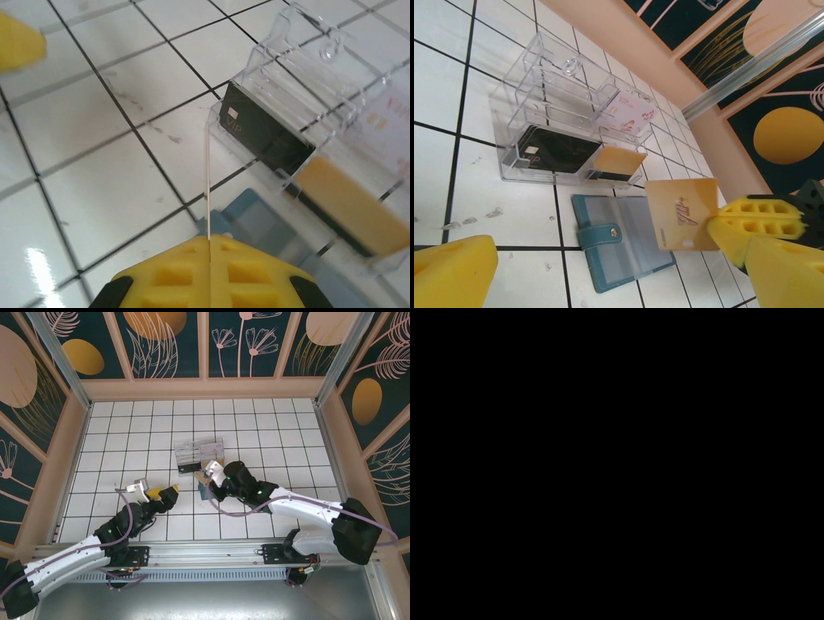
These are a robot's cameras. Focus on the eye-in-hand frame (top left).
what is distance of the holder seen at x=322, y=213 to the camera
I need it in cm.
Approximately 21.4 cm.
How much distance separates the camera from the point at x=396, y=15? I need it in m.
Approximately 0.380 m.
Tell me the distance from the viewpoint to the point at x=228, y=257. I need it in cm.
Approximately 7.3 cm.
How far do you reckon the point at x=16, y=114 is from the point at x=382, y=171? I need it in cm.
Approximately 38.6 cm.
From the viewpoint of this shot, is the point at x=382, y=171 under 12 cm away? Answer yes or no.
No.
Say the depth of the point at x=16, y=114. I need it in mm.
Approximately 267 mm.
